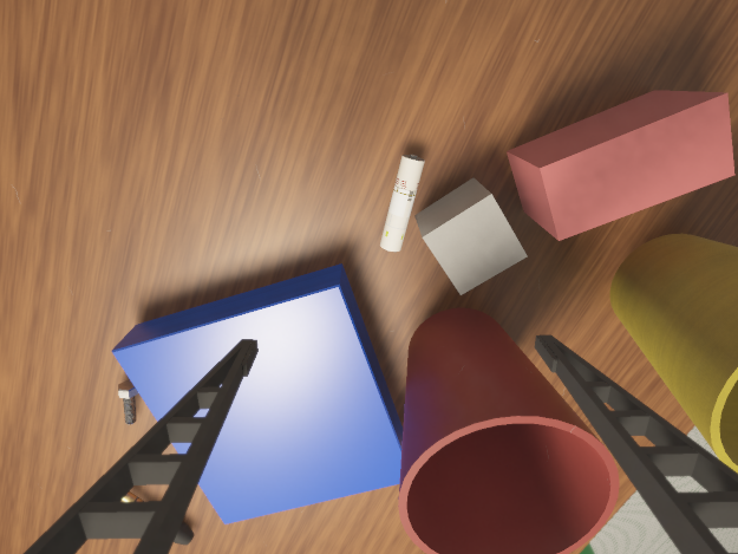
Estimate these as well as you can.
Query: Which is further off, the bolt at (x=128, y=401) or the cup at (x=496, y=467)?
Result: the bolt
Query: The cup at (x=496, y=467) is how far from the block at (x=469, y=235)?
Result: 0.110 m
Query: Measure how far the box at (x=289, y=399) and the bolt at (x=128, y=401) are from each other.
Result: 0.098 m
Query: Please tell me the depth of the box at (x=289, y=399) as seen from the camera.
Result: 0.225 m
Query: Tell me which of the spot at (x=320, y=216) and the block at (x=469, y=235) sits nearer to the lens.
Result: the block at (x=469, y=235)
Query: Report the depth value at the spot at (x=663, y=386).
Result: 0.255 m
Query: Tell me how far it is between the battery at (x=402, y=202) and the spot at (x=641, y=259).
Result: 0.119 m
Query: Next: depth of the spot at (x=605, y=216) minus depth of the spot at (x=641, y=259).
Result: -0.042 m
